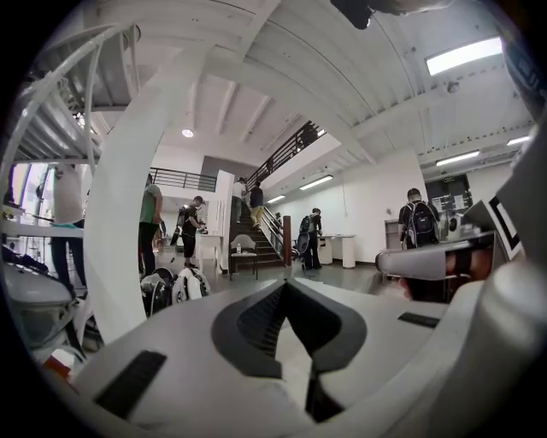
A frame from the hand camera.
Between the spot at pixel x=188, y=192 and the spot at pixel x=368, y=143, the more distant from the lens is the spot at pixel x=188, y=192.
The depth offset of the spot at pixel x=211, y=206 relative to the spot at pixel x=328, y=161 is 1.36 m.
The spot at pixel x=225, y=155 has a depth from the camera of 5.33 m.
The image puts the spot at pixel x=179, y=112 at a depth of 3.06 m.
The camera is separated from the spot at pixel x=194, y=139 by 4.53 m.
